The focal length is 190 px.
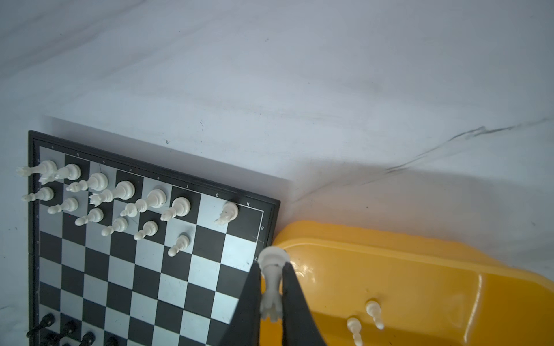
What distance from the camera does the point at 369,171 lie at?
0.678ft

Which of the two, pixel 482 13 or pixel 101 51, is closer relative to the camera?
pixel 482 13

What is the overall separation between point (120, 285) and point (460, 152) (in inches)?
16.32

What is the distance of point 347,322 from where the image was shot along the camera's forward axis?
229mm

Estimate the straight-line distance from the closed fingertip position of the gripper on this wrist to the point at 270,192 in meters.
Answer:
0.132

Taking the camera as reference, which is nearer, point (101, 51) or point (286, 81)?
point (286, 81)

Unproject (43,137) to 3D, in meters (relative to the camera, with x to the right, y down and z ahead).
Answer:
(-0.273, -0.030, 0.232)

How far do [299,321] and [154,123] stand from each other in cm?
24.6

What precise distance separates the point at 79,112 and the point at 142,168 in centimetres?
12.1

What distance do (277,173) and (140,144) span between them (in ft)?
0.566

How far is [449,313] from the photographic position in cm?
21.3

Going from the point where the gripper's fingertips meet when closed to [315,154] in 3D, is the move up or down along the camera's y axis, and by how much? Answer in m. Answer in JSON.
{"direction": "up", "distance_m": 0.060}

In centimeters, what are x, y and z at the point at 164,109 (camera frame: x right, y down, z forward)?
(-12.5, -6.0, 22.9)

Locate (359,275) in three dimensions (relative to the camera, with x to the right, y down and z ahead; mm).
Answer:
(102, 119, 221)

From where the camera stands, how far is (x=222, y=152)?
0.741 ft

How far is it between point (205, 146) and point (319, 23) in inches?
6.79

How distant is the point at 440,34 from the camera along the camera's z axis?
18.1cm

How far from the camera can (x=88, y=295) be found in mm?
258

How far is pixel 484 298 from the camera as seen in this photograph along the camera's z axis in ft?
0.670

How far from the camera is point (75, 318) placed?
267 millimetres

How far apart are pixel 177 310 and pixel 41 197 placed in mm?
212

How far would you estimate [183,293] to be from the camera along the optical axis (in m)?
0.236

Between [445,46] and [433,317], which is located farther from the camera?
[433,317]

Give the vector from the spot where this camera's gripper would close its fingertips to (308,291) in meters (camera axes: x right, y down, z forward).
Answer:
(0.047, 0.094, 0.140)

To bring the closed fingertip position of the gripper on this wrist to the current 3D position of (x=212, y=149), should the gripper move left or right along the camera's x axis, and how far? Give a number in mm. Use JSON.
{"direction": "left", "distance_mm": 66}
